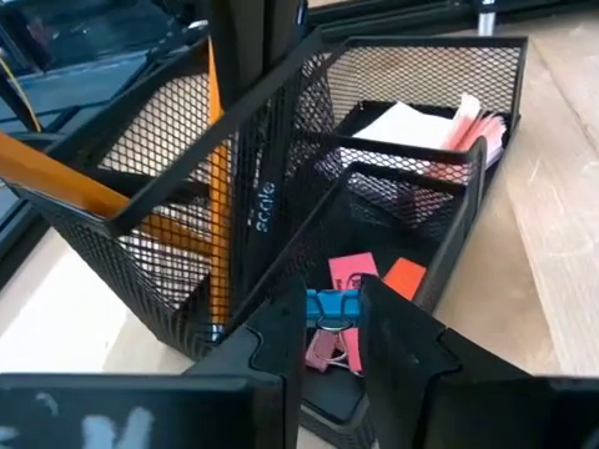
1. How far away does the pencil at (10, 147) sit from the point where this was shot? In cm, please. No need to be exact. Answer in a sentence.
The camera sees the pencil at (10, 147) at a depth of 7 cm.
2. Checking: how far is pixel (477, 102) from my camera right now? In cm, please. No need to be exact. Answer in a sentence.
The distance from the camera to pixel (477, 102) is 21 cm.
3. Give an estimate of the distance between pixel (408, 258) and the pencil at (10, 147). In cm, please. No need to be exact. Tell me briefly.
Straight-line distance, pixel (408, 258) to the pencil at (10, 147): 15 cm.
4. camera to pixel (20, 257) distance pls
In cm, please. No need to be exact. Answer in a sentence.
The distance from the camera to pixel (20, 257) is 26 cm.
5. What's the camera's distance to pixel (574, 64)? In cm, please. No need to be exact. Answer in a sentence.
The depth of pixel (574, 64) is 27 cm.
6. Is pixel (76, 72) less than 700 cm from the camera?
Yes.
